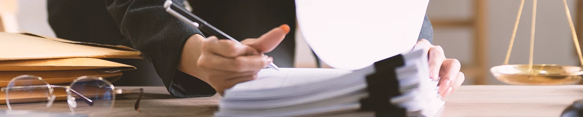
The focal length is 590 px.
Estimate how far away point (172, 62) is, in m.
0.95
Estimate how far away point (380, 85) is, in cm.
64.6
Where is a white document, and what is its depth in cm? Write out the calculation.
Position in the image: (288, 78)
Opposite edges: (228, 91), (351, 71)
Apparent span = √((351 - 228)² + (91 - 71)²) = 125 px
Real span ≈ 16.0 cm
Distance from the camera = focal length · real span / apparent span = 590 · 16.0 / 125 = 75.5 cm
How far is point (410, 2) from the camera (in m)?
0.79
